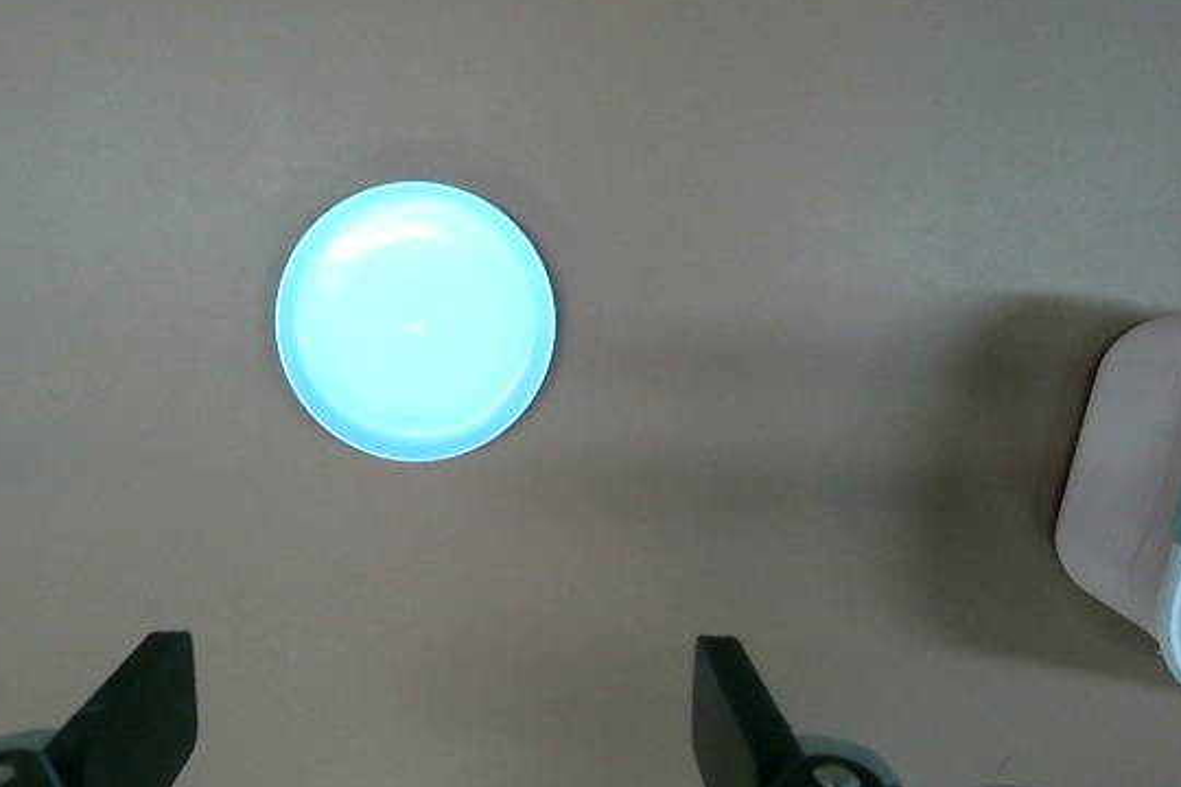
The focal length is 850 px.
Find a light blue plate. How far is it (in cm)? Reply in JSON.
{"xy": [414, 300], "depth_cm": 57.5}
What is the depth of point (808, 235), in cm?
57.0
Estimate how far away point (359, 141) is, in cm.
56.9
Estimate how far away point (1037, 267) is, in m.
0.569
